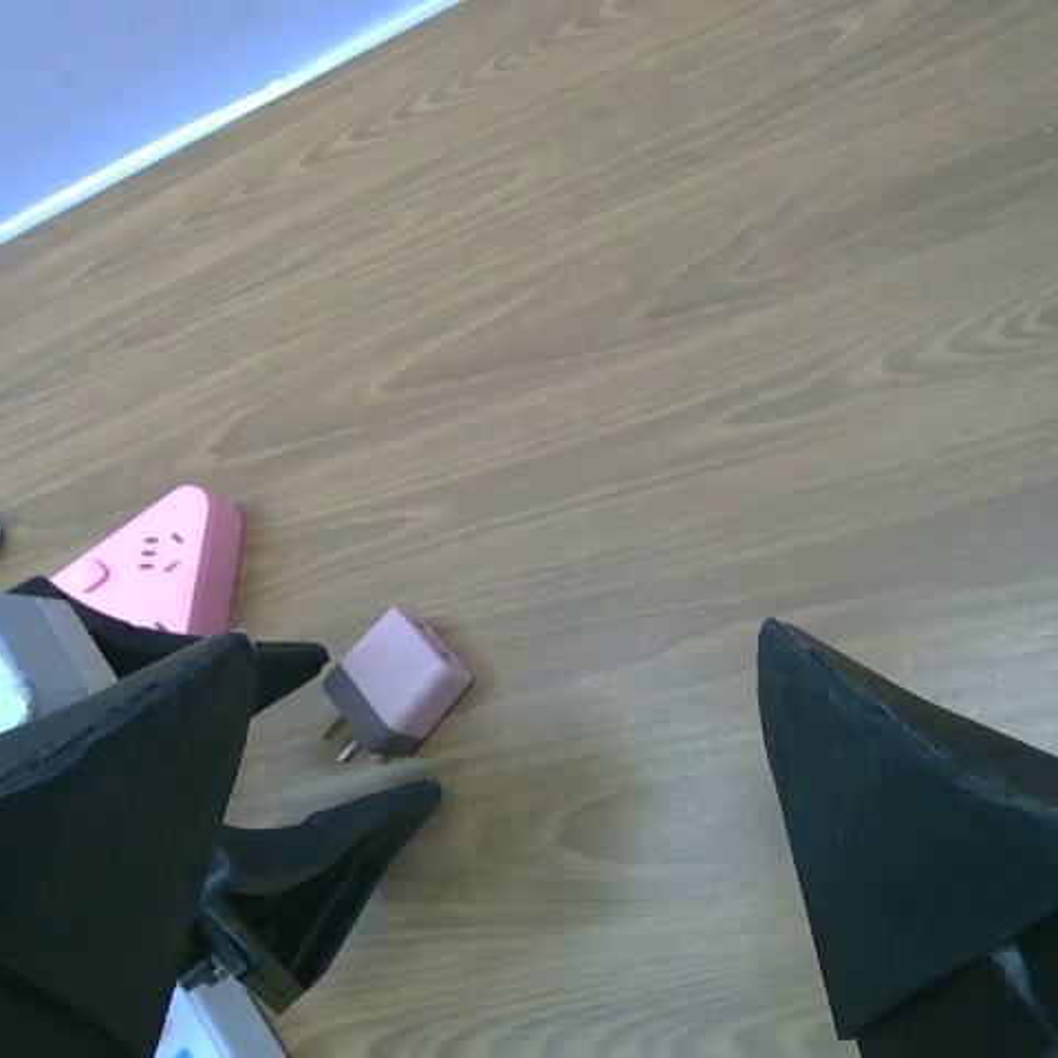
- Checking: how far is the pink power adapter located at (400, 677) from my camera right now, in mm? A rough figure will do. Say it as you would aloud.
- three hundred twenty-nine millimetres
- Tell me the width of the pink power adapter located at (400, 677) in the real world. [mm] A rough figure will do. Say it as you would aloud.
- forty-nine millimetres
